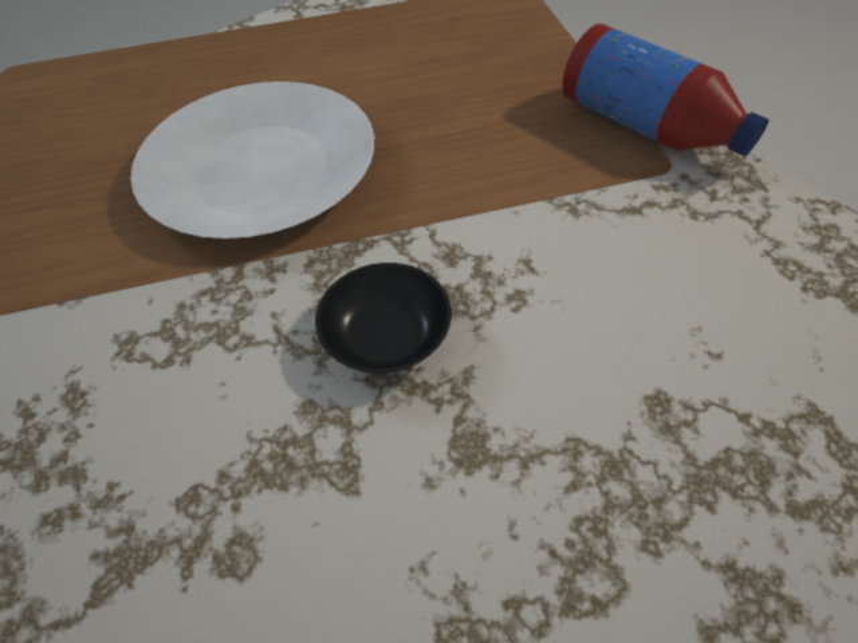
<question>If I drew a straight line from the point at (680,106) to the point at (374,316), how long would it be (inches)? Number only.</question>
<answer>11.1</answer>
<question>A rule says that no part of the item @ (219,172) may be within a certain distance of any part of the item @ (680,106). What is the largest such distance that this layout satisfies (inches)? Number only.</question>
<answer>6.7</answer>
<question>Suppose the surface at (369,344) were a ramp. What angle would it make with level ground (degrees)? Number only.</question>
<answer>0</answer>
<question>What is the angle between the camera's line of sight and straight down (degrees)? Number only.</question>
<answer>35</answer>
